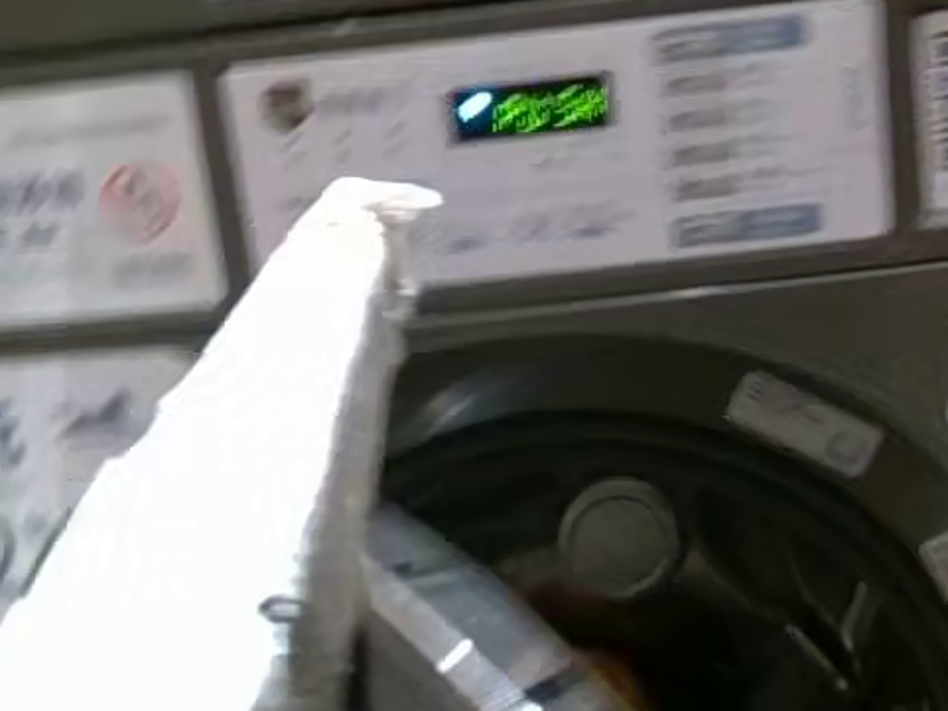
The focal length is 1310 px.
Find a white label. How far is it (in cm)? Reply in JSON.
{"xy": [14, 199], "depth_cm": 55.7}
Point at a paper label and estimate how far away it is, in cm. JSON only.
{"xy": [724, 150], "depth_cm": 54.4}
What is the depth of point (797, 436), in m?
0.604
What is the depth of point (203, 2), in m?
0.527
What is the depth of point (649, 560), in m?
0.637
